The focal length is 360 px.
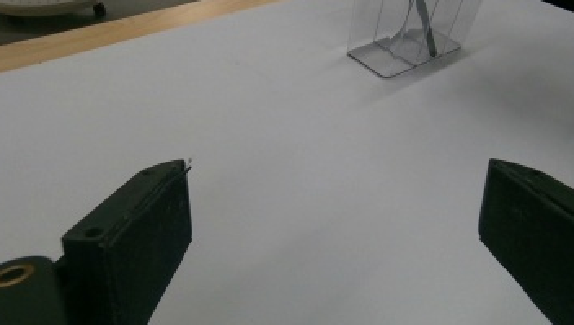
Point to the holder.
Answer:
(416, 17)

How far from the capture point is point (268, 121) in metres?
0.28

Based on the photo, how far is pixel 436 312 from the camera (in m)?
0.18

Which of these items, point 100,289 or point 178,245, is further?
point 178,245

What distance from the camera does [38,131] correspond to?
0.881 ft

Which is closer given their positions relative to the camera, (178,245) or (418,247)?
(178,245)

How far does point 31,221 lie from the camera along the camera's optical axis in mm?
216

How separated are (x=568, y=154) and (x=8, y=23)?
202.6 centimetres

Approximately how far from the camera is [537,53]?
379mm

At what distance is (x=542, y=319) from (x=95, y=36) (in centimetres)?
47.3

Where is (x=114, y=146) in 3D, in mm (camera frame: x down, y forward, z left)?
(-12, 261, 125)

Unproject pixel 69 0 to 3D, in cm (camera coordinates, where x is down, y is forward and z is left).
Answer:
(-68.9, 152.1, 92.7)

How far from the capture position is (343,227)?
0.22 metres

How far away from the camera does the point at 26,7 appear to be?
147.3 cm

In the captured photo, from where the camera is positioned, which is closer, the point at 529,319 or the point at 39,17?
the point at 529,319

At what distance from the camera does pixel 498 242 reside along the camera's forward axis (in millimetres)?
88

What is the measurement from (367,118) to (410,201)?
8.6 centimetres

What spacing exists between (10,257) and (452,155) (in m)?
0.29
